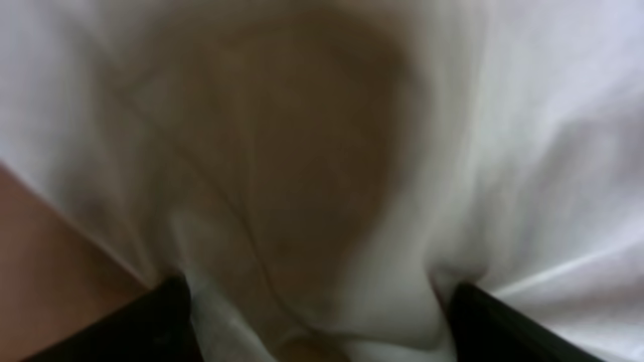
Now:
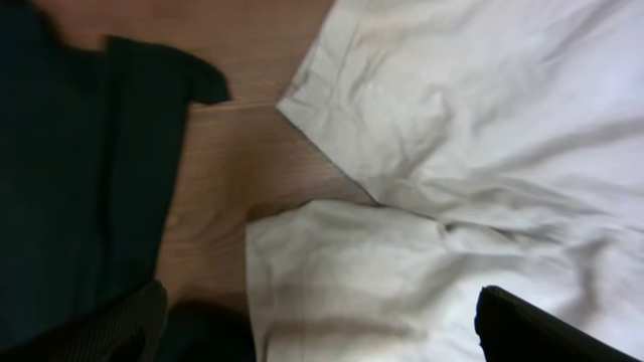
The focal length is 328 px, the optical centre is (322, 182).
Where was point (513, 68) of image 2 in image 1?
out of view
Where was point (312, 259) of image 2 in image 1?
out of view
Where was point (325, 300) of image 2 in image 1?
out of view
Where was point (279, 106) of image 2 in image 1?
out of view
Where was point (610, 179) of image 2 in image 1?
out of view
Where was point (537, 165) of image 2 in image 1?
out of view
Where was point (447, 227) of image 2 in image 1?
out of view
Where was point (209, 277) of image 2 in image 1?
out of view
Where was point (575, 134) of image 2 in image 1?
out of view
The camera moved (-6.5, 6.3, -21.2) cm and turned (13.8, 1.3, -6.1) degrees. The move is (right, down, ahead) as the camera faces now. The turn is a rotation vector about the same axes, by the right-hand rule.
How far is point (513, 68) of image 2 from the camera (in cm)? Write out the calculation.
In image 1: out of view, so can't triangulate
Estimated depth ≈ 29.0 cm
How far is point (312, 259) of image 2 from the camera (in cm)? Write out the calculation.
In image 1: out of view, so can't triangulate
Estimated depth ≈ 30.5 cm
